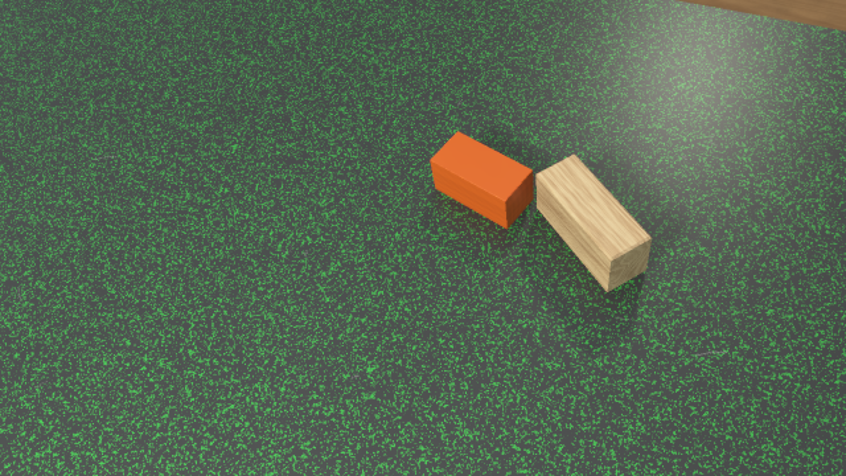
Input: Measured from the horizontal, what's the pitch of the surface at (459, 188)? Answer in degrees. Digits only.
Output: 90
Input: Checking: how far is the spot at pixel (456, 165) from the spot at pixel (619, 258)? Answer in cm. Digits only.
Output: 9.7
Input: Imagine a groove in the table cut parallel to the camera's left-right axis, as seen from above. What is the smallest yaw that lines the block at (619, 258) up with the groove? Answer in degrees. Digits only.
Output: 61
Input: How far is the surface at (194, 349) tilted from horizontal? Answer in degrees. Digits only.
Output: 0
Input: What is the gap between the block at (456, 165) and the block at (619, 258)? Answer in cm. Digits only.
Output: 0.5
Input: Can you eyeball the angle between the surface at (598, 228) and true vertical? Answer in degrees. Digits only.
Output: 89
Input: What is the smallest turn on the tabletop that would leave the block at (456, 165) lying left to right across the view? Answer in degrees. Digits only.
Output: 39
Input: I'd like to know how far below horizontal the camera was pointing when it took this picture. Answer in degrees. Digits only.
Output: 55
